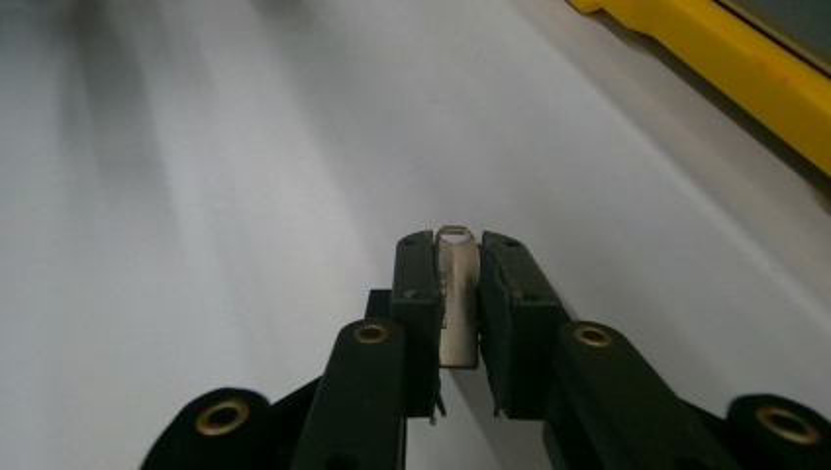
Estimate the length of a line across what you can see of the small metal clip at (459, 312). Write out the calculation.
Actual size ≈ 3.3 cm
Opposite edges: (457, 225), (461, 366)
Apparent size = √((461 - 457)² + (366 - 225)²) = 141 px
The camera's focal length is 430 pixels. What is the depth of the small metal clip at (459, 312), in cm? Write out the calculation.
Depth = focal length · actual size / apparent size = 430 · 3.3 / 141 = 10.1 cm
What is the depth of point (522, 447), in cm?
10.8
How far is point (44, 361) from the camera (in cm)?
12.9
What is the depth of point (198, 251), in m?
0.143
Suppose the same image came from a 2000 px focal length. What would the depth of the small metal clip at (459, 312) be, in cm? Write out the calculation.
Depth = focal length · actual size / apparent size = 2000 · 3.3 / 141 = 46.8 cm
